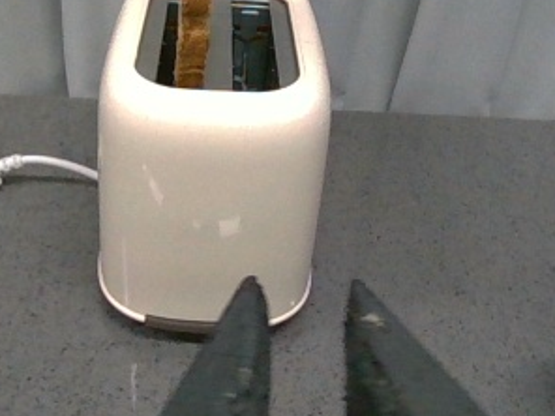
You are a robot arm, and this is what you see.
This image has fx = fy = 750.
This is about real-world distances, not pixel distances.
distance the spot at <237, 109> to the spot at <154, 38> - 9.2 centimetres.
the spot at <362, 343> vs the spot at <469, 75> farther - The spot at <469, 75>.
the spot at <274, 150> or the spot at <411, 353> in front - The spot at <411, 353>.
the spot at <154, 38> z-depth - 43.9 centimetres.
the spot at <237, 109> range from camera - 38.3 centimetres.
